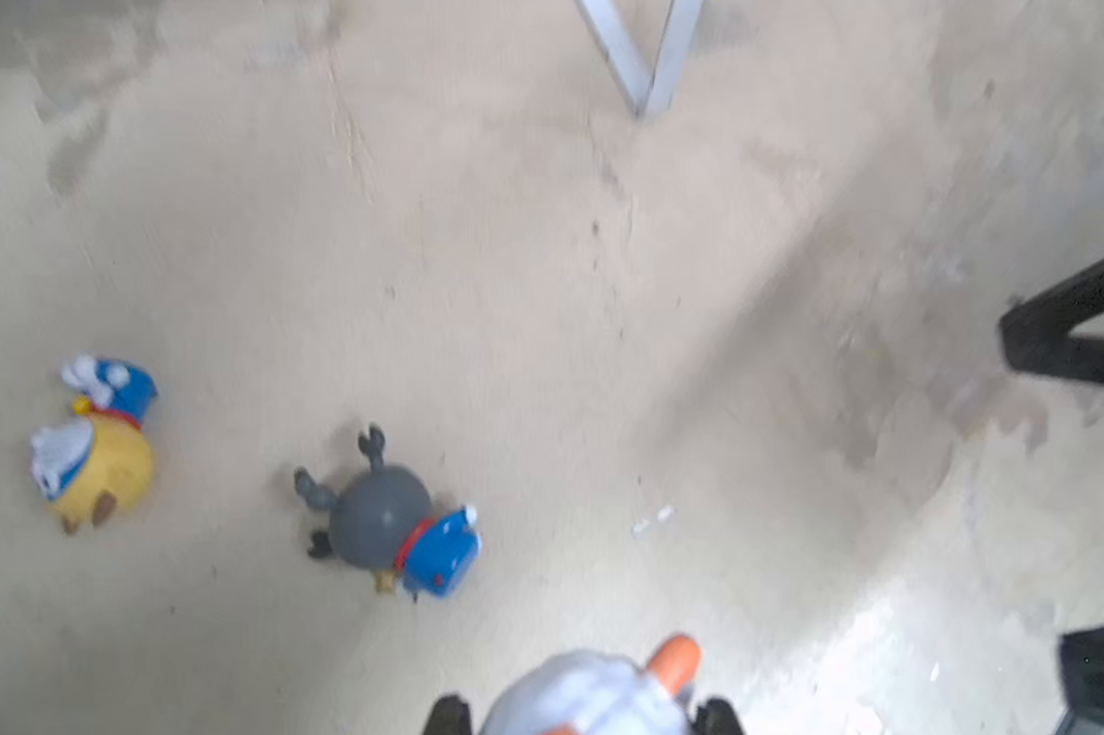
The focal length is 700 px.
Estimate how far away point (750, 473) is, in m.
0.243
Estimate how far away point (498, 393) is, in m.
0.240
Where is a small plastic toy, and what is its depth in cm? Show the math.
Pixel: (94, 454)
Edges: (89, 521), (96, 358)
Size in pixels = √((96 - 89)² + (521 - 358)²) = 163 px
Physical size ≈ 4.5 cm
Depth = focal length × physical size / size in pixels = 700 × 4.5 / 163 = 19.3 cm
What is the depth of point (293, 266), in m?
0.243
